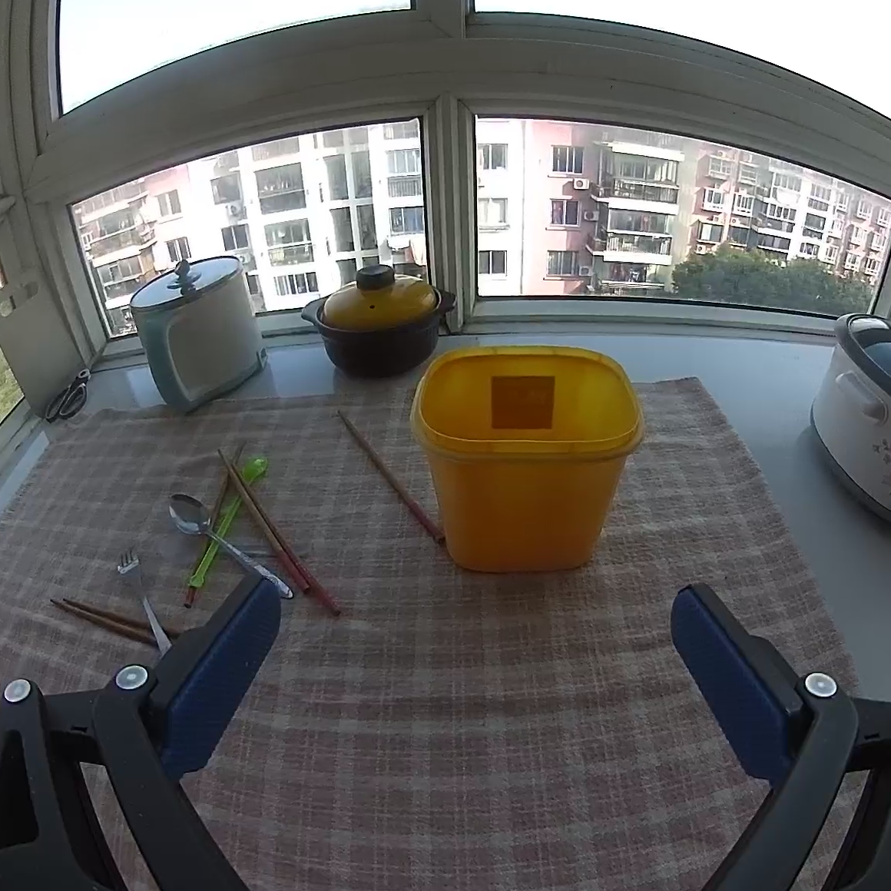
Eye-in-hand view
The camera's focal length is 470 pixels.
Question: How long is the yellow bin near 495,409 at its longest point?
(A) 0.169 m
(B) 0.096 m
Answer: A

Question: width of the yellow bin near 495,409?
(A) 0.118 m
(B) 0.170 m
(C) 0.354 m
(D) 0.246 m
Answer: A

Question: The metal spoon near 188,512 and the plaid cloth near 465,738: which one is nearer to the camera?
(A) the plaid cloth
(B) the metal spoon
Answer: A

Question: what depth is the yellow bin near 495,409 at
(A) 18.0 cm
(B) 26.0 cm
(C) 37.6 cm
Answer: C

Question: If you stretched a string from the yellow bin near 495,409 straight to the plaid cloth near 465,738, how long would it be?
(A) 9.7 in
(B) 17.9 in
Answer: A

